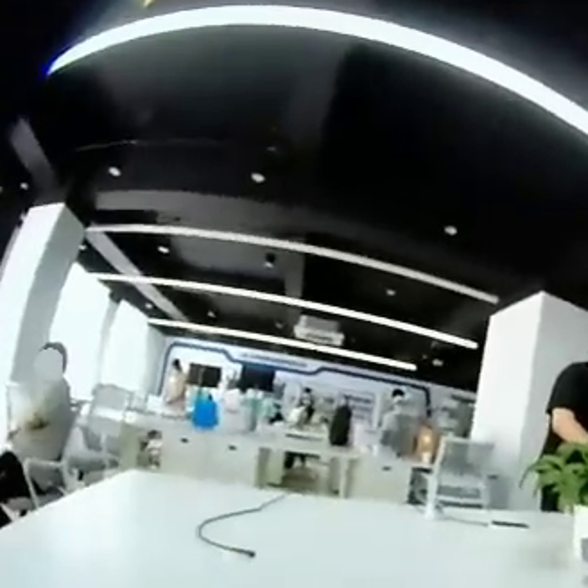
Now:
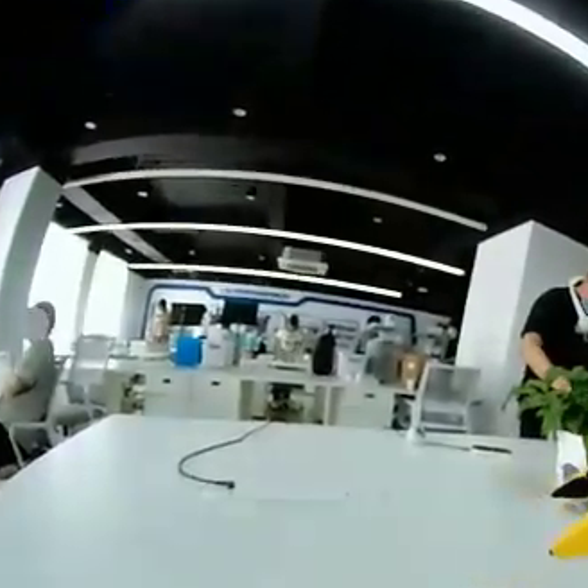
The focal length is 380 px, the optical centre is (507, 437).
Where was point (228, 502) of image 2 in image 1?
[247, 571]
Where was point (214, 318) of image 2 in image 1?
[231, 382]
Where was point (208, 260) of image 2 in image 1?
[227, 324]
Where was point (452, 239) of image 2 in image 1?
[465, 312]
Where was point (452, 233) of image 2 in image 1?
[465, 306]
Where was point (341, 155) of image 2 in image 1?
[356, 226]
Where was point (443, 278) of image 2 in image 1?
[457, 351]
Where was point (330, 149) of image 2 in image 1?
[345, 220]
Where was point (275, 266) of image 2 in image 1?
[292, 334]
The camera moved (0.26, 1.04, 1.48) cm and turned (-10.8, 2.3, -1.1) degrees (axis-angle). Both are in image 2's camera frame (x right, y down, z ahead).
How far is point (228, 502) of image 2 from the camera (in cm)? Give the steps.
Same point in image 1: (247, 571)
Lens distortion: too large to triangulate
Depth ≈ 43.2 cm
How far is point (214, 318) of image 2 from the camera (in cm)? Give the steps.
Same point in image 1: (231, 382)
Lens distortion: too large to triangulate
Depth ≈ 360.5 cm
